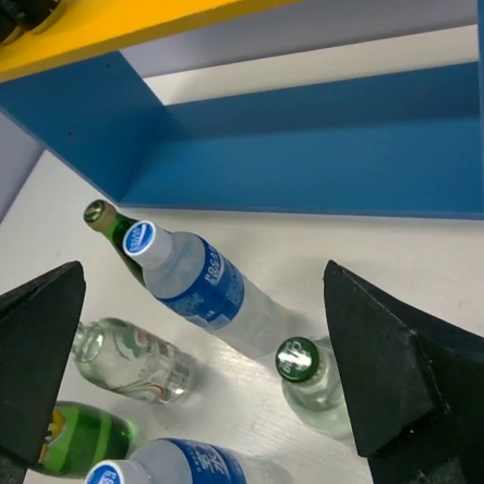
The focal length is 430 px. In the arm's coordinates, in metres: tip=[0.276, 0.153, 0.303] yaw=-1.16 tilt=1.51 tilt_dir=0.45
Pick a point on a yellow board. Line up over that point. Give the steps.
Yellow board: pixel (122, 3)
Going straight down, the gripper lands at: (321, 368)
Gap right in the picture: about -0.097 m
Gap up in the picture: about 0.295 m
Picture right, in the arm's axes = (cos(yaw), sin(yaw)) = (cos(-1.16), sin(-1.16)) = (0.399, -0.917)
Picture up, in the arm's axes = (-sin(yaw), cos(yaw)) = (0.917, 0.399)
Move = gap right * picture right + gap up * picture up = -0.097 * (0.399, -0.917) + 0.295 * (0.917, 0.399) = (0.232, 0.207) m
Target = tip + move = (0.276, 0.153) + (0.232, 0.207) = (0.508, 0.360) m
Distance to move = sqrt(0.232^2 + 0.207^2) = 0.311 m
Lined up before the move (within 0.02 m)? 0.311 >= 0.02, so no
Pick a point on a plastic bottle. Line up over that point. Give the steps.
Plastic bottle: pixel (188, 274)
Going straight down, the gripper lands at: (321, 368)
Gap right in the picture: about -0.090 m
Gap up in the picture: about 0.082 m
Picture right, in the arm's axes = (cos(yaw), sin(yaw)) = (cos(-1.16), sin(-1.16)) = (0.399, -0.917)
Picture up, in the arm's axes = (-sin(yaw), cos(yaw)) = (0.917, 0.399)
Move = gap right * picture right + gap up * picture up = -0.090 * (0.399, -0.917) + 0.082 * (0.917, 0.399) = (0.039, 0.115) m
Target = tip + move = (0.276, 0.153) + (0.039, 0.115) = (0.315, 0.268) m
Distance to move = sqrt(0.039^2 + 0.115^2) = 0.121 m
Lined up before the move (within 0.02 m)? 0.121 >= 0.02, so no
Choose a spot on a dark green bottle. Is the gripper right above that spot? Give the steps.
Dark green bottle: pixel (103, 217)
Going straight down, the gripper lands at: (321, 368)
Gap right in the picture: about -0.172 m
Gap up in the picture: about 0.151 m
Picture right, in the arm's axes = (cos(yaw), sin(yaw)) = (cos(-1.16), sin(-1.16)) = (0.399, -0.917)
Picture up, in the arm's axes = (-sin(yaw), cos(yaw)) = (0.917, 0.399)
Move = gap right * picture right + gap up * picture up = -0.172 * (0.399, -0.917) + 0.151 * (0.917, 0.399) = (0.070, 0.218) m
Target = tip + move = (0.276, 0.153) + (0.070, 0.218) = (0.346, 0.371) m
Distance to move = sqrt(0.070^2 + 0.218^2) = 0.229 m
Lined up (within 0.02 m)? 0.229 >= 0.02, so no
